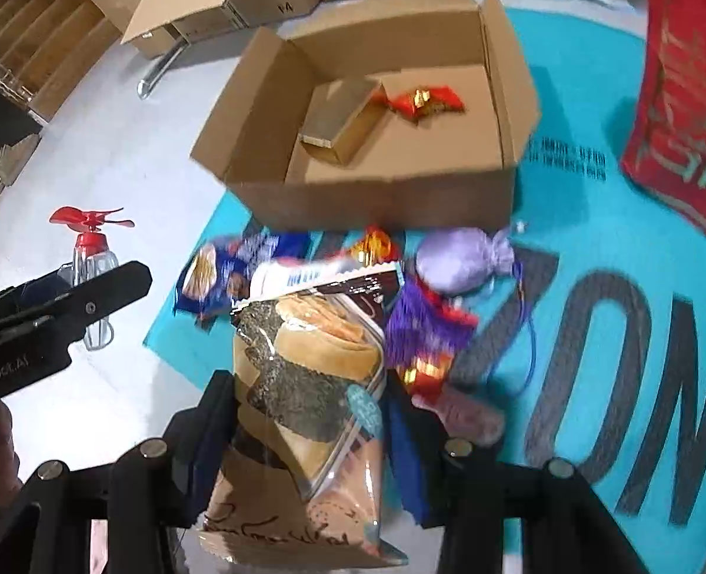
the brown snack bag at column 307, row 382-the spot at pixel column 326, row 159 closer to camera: the brown snack bag at column 307, row 382
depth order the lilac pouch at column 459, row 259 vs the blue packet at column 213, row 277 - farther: the blue packet
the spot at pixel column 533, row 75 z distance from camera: 33.2 cm
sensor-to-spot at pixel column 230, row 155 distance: 29.5 cm
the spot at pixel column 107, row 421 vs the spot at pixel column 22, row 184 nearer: the spot at pixel column 107, row 421
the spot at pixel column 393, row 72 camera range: 39.1 cm
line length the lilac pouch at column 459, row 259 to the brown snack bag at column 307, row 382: 17.7 cm
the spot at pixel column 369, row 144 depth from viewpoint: 35.5 cm
